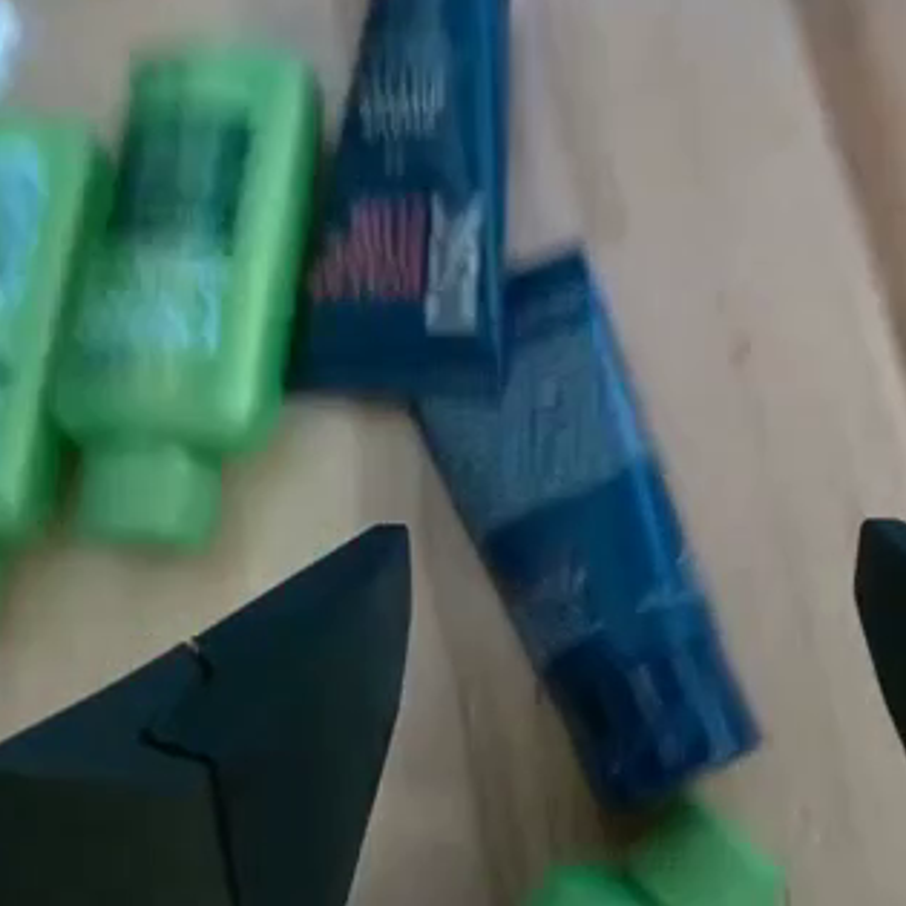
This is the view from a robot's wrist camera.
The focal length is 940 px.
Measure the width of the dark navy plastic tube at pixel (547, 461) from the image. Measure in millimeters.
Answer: about 32 mm
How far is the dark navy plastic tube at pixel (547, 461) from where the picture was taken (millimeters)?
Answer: about 160 mm
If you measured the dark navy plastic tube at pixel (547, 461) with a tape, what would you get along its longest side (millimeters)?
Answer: about 75 mm
